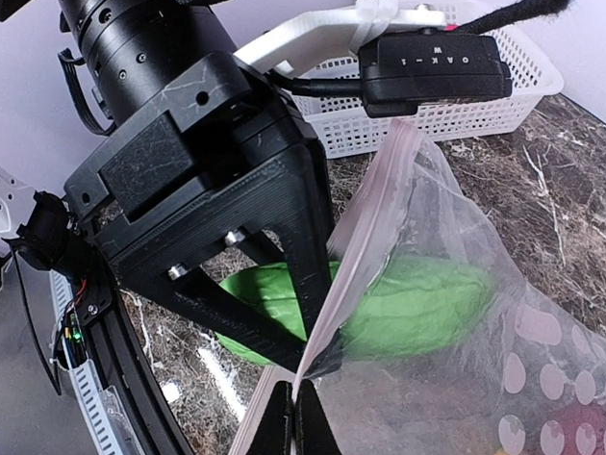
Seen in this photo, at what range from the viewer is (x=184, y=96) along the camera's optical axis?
0.07 meters

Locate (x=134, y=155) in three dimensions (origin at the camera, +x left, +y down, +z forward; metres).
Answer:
(0.042, -0.018, 0.073)

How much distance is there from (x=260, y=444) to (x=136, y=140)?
0.252ft

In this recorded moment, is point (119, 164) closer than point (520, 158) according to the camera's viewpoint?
Yes

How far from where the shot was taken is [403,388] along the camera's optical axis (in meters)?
0.27

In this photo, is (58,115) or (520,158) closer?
(520,158)

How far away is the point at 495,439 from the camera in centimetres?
21.6

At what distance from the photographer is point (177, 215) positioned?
0.270ft

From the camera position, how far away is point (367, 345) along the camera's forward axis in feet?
0.36

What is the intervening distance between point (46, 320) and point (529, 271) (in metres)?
0.65

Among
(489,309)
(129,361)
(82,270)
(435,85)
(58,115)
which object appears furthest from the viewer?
(58,115)

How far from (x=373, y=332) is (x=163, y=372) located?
303 mm

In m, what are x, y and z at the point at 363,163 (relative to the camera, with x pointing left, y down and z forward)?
(-0.075, -0.080, 0.403)

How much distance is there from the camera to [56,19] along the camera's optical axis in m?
0.34

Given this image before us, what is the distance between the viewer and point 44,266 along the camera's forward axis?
33.3cm

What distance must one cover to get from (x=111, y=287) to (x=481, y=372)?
0.45 meters

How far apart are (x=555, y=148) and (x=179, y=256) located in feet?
1.55

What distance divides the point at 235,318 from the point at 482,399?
262 millimetres

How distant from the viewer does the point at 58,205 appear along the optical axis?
33.6cm

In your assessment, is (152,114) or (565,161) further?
(565,161)

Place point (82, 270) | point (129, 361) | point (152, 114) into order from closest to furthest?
point (152, 114) → point (129, 361) → point (82, 270)

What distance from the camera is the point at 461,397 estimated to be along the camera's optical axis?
247mm

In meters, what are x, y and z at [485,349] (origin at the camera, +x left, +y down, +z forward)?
(-0.172, 0.114, 0.263)
